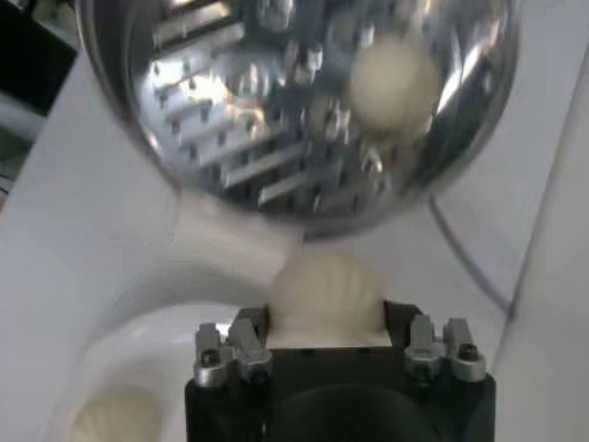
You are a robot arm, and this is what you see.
<question>I'd like to know the distance between the spot at pixel <577, 358> and the spot at pixel <5, 183>. (in mm) Just the number.</question>
<answer>1148</answer>
<question>How far is the spot at pixel <409, 129> from where the picture was taken? (in mm) Just the number.</question>
<answer>310</answer>
<question>Which has more distance from the camera: the spot at pixel <5, 183> or the spot at pixel <414, 269>?</question>
<answer>spot at pixel <5, 183></answer>
<question>From the camera's point of view, is the spot at pixel <487, 237> more than 200mm away? Answer yes or no.</question>
<answer>yes</answer>
<question>How far is the spot at pixel <577, 358> from me, looking through this camera? (in mm) Just the number.</question>
<answer>355</answer>
